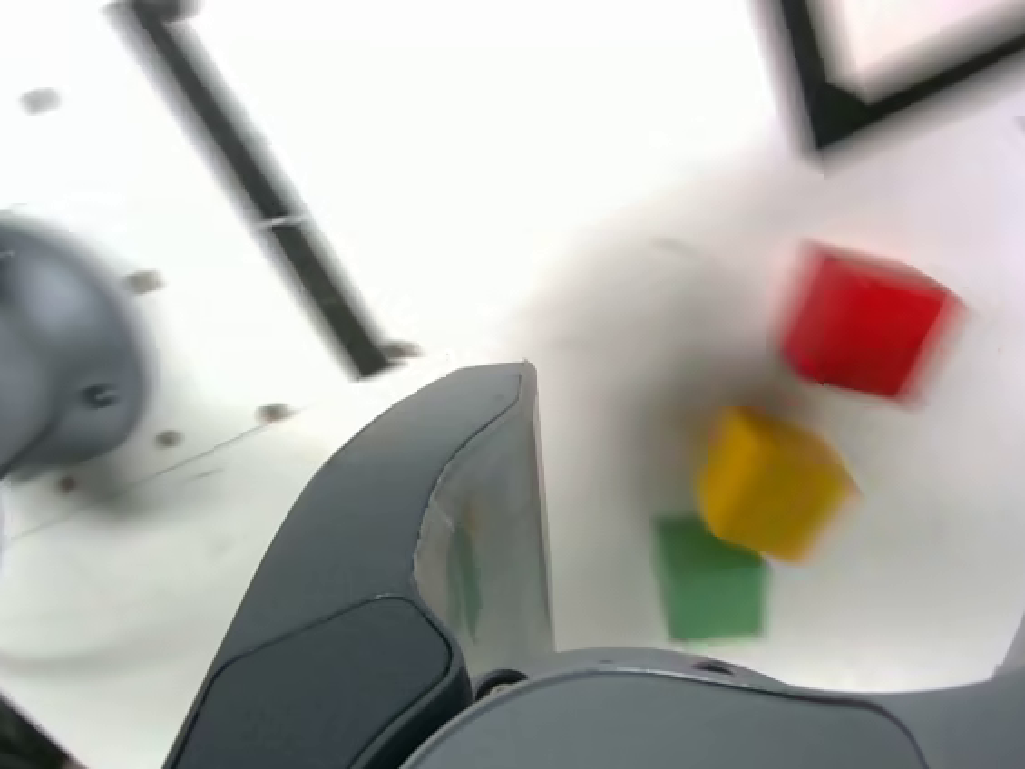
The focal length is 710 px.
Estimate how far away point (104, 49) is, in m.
0.235
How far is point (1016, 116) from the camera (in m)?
0.238
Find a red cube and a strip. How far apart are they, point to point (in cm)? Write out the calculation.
Red cube: at (862, 320), depth ≈ 23.3 cm
Strip: at (262, 191), depth ≈ 25.6 cm
Difference across the image ≈ 21.3 cm
Depth difference = 25.6 - 23.3 = 2.3 cm
Distance = √(difference across the image² + depth difference²) = √(21.3² + 2.3²) = 21.4 cm
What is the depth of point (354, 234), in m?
0.262
